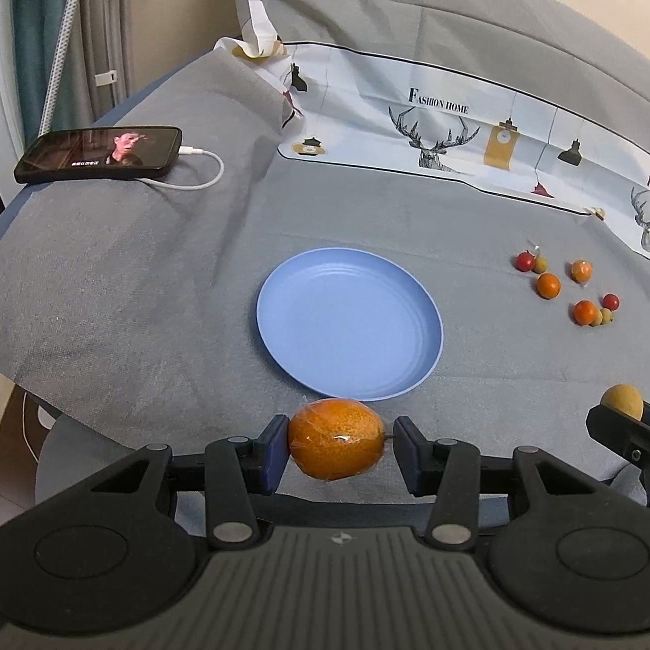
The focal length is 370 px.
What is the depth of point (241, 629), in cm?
3.7
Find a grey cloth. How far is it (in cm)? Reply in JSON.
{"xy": [111, 301], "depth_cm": 22.1}
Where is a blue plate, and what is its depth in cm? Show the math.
Pixel: (345, 319)
Endpoints: (256, 310), (442, 337)
Size in pixels = sqrt((442 - 256)^2 + (337 - 310)^2) = 188 px
True size: about 19.9 cm
Distance = focal length * true size / size in pixels = 370 * 19.9 / 188 = 39.2 cm
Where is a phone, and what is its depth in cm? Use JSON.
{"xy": [109, 152], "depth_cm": 25.1}
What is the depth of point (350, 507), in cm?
30.7
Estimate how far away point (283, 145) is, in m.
0.60
